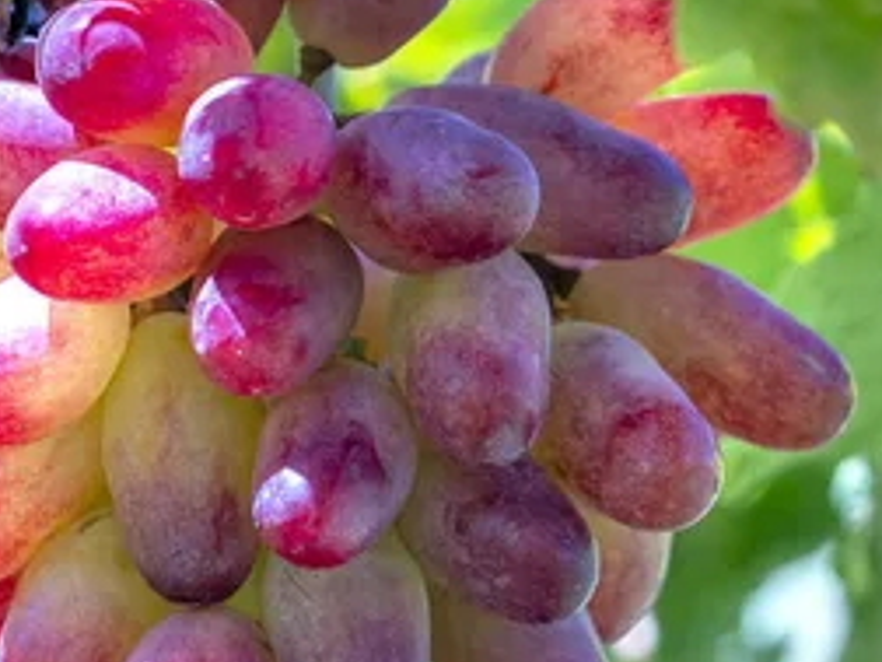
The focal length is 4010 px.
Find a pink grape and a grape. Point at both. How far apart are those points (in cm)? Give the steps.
Pink grape: pixel (726, 348), depth ≈ 44.3 cm
Grape: pixel (575, 173), depth ≈ 43.0 cm
Difference in the image plane ≈ 2.5 cm
Depth difference = 44.3 − 43.0 = 1.3 cm
Straight-line distance = √(difference in the image plane² + depth difference²) = √(2.5² + 1.3²) = 2.8 cm
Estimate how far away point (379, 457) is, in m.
0.42
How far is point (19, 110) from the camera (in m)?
0.43
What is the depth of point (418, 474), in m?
0.43
